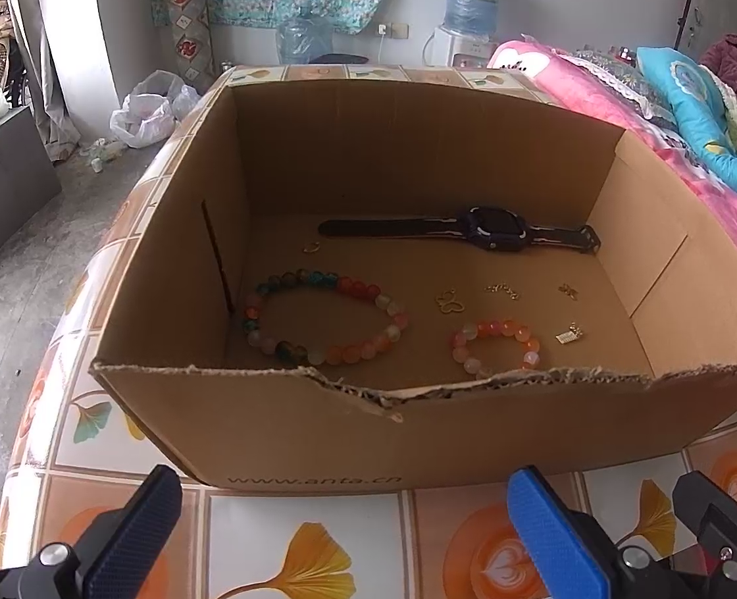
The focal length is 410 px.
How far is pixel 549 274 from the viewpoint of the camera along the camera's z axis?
0.296m

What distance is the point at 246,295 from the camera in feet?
0.847

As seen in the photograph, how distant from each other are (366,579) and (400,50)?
228.1 cm

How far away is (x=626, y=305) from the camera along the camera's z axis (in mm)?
280

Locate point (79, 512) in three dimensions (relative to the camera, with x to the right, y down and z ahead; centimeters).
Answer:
(-15.2, 10.6, 15.0)

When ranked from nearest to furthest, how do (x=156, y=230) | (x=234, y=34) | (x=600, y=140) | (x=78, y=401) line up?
(x=156, y=230)
(x=78, y=401)
(x=600, y=140)
(x=234, y=34)

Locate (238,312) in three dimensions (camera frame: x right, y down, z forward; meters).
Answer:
(-0.082, 0.007, 0.248)

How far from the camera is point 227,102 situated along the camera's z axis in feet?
0.748

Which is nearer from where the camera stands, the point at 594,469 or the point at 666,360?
the point at 594,469

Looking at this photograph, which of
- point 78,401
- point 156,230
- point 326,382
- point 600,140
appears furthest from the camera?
point 600,140

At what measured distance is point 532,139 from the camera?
0.908 feet

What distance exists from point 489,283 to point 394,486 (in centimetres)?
16.5

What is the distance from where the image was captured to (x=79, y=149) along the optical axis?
1451mm

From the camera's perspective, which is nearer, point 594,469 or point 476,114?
point 594,469

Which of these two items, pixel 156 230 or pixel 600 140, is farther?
pixel 600 140

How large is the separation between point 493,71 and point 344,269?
62.4cm

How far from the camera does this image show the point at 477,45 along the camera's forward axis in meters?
1.673

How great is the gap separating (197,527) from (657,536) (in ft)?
0.857

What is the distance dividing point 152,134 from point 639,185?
166.3cm

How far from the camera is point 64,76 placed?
1.190 meters

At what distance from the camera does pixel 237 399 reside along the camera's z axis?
0.327 feet

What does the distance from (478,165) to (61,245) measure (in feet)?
4.184

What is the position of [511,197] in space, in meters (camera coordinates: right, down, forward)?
(0.118, -0.087, 0.315)
